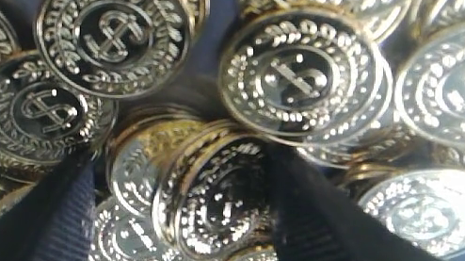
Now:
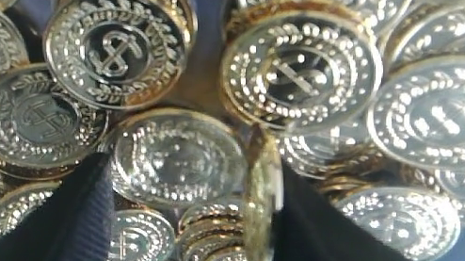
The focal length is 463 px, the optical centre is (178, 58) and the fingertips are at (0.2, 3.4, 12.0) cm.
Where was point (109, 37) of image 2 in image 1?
[107, 18]
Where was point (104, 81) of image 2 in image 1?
[102, 67]
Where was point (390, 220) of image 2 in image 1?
[424, 207]
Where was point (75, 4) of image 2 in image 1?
out of view
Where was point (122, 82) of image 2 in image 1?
[122, 68]
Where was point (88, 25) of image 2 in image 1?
[84, 6]
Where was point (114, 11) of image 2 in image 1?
out of view
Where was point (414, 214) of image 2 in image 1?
[450, 198]
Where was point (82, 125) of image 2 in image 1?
[87, 119]
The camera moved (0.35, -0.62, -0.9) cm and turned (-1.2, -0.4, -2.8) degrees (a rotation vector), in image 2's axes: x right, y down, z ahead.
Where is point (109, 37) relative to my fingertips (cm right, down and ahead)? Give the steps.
In image 1: (107, 18)
Lens distortion: small
Without the rotation = (107, 18) rotated by (1.2, 0.4, 2.8) degrees = (112, 5)
Shift in y = 5 - 37 = -32 px
Pixels from centre = 5 - 58 = -53 px
Depth = (focal length * move down - pixels from centre * move ahead) / shift = (463 * (-0.62) - (-53) * (-0.9)) / (-32) = (-287.06 - 47.7) / (-32) = -334.76 / (-32) = 10.5 cm
Right of the camera = (x - centre x) * depth / focal length = (109 - 178) * 10.5 / 463 = -1.6 cm
Down from the camera = (y - centre y) * depth / focal length = (37 - 58) * 10.5 / 463 = -0.5 cm
From the fingertips = (right, down, depth) - fingertips = (-1.6, -0.5, 10.5) - (0.2, 3.4, 12.0) = (-1.8, -3.9, -1.5) cm
Between the fingers? no
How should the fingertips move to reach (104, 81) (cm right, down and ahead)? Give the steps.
In image 1: (102, 67)
Lens distortion: small
Without the rotation = (102, 67) rotated by (1.2, 0.4, 2.8) degrees = (105, 54)
Shift in y = 54 - 81 = -27 px
Pixels from centre = 54 - 58 = -4 px
Depth = (focal length * move down - pixels from centre * move ahead) / shift = (463 * (-0.62) - (-4) * (-0.9)) / (-27) = (-287.06 - 3.6) / (-27) = -290.66 / (-27) = 10.8 cm
Right of the camera = (x - centre x) * depth / focal length = (104 - 178) * 10.8 / 463 = -1.7 cm
Down from the camera = (y - centre y) * depth / focal length = (81 - 58) * 10.8 / 463 = 0.5 cm
From the fingertips = (right, down, depth) - fingertips = (-1.7, 0.5, 10.8) - (0.2, 3.4, 12.0) = (-1.9, -2.9, -1.2) cm
Between the fingers? no
